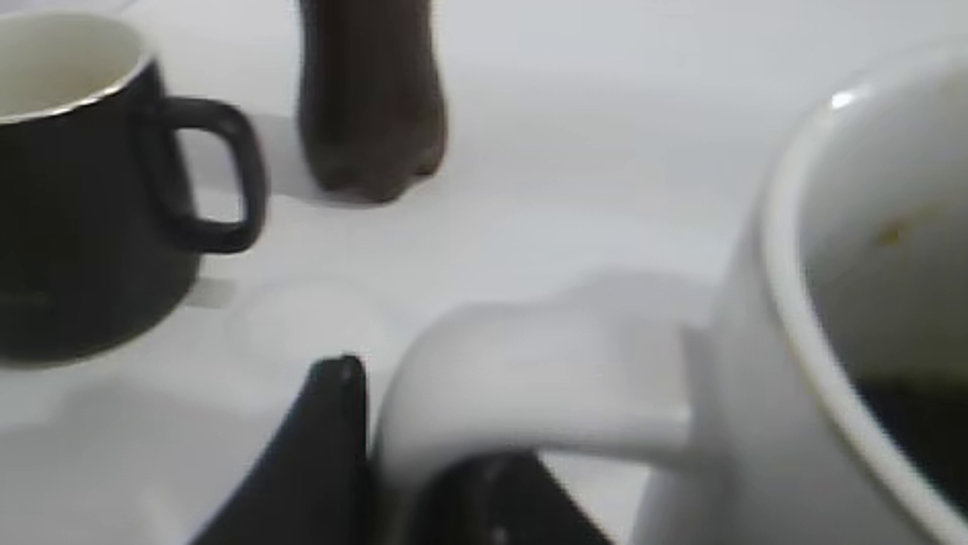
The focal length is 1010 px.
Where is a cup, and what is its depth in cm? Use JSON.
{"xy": [64, 233], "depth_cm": 30.6}
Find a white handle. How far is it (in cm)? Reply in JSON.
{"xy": [547, 377], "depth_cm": 8.9}
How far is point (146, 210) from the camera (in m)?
0.323
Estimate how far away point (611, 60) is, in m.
0.504
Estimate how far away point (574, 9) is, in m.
0.559
